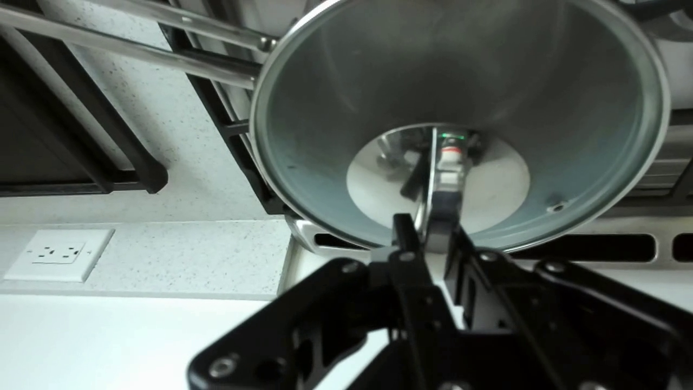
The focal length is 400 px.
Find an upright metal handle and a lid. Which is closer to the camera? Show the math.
Upright metal handle: at (440, 211), depth ≈ 15.5 cm
Lid: at (313, 136), depth ≈ 18.1 cm
Depths: 15.5 < 18.1
Closer: upright metal handle
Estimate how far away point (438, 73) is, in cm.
15.6
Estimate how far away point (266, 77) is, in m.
0.159
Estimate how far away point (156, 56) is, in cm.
16.5
